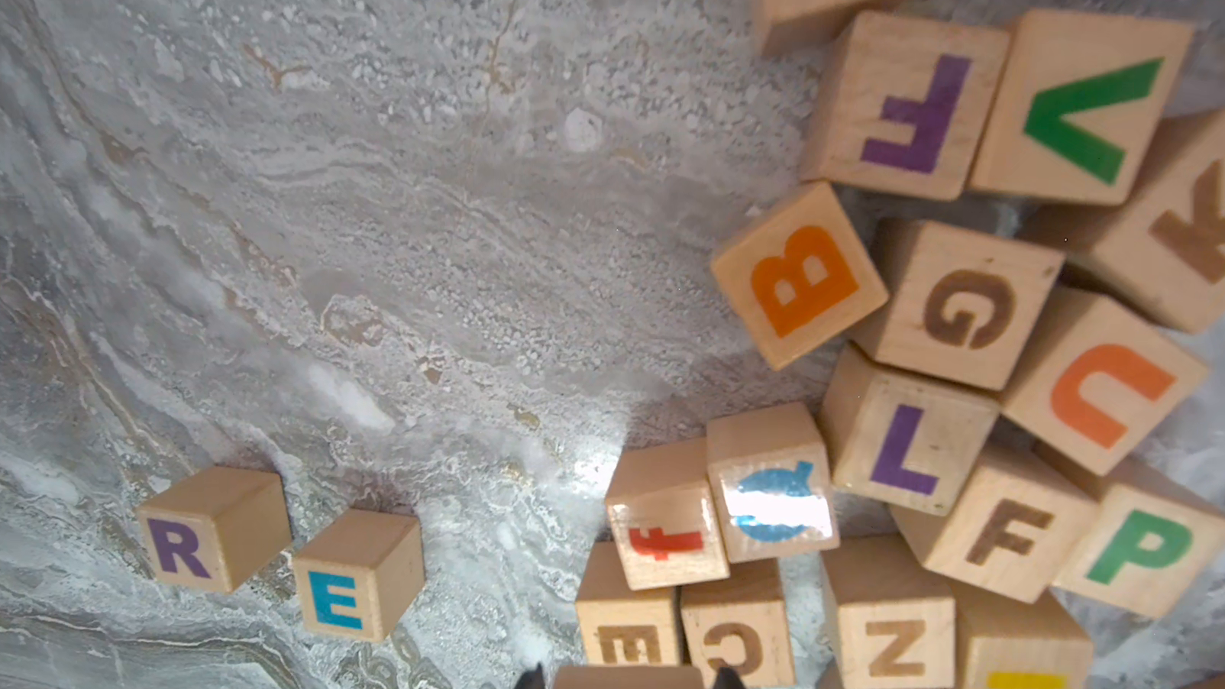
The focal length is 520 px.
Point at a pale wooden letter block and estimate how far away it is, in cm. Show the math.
Position in the image: (216, 522)
Endpoints: (201, 471), (234, 589)
Size in pixels = √((234 - 201)² + (589 - 471)²) = 123 px
True size ≈ 4.2 cm
Depth = focal length · true size / size in pixels = 520 · 4.2 / 123 = 17.8 cm
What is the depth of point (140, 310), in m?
0.180
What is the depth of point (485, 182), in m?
0.149
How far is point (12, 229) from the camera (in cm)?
17.7
